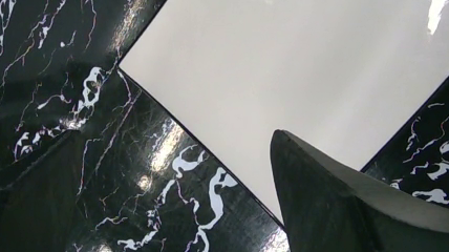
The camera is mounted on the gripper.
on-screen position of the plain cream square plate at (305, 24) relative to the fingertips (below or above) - above
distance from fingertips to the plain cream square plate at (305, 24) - 0.197 m
